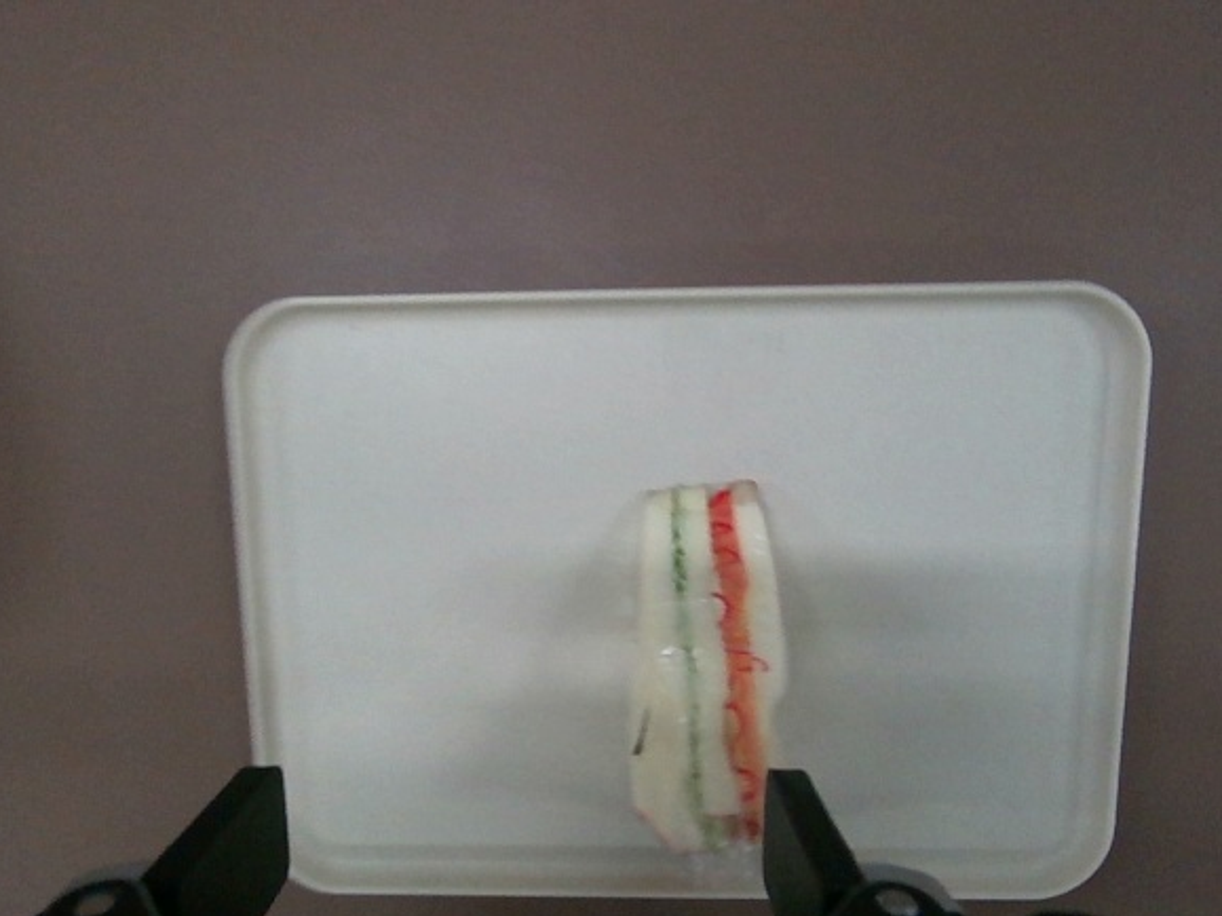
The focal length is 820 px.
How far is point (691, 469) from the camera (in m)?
0.345
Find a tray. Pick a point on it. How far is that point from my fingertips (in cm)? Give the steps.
Where the fingertips would meet: pixel (531, 779), depth ≈ 16.3 cm
Tray: pixel (448, 454), depth ≈ 34.9 cm
Forward = object depth − fingertip depth = 34.9 − 16.3 = 18.6 cm
Right of the fingertips ≈ -4.9 cm
Down from the fingertips ≈ -7.9 cm
Straight-line distance = √(forward² + right² + down²) = √(18.6² + (-4.9)² + (-7.9)²) = 20.8 cm
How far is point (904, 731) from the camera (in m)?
0.357
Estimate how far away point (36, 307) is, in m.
0.350
